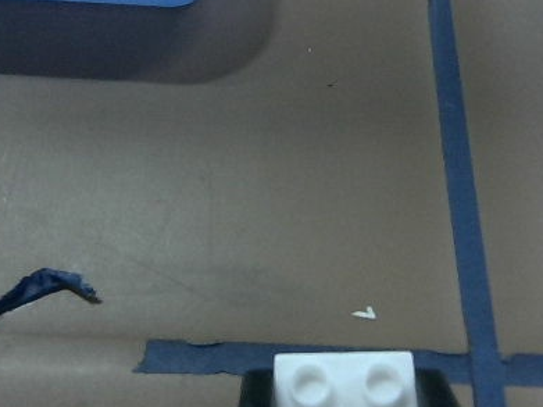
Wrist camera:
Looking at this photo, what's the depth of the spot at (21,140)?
Approximately 23.2 cm

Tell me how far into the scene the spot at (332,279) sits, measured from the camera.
Approximately 21.0 cm

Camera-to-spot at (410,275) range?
Approximately 21.1 cm

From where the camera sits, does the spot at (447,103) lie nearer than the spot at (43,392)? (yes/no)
No

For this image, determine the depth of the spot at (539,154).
Approximately 23.4 cm

